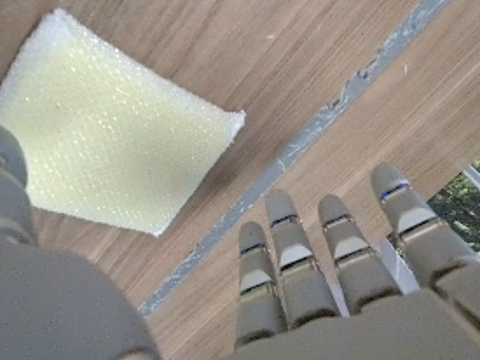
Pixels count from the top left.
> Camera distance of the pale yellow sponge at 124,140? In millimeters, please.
182
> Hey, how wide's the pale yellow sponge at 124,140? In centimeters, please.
10.5
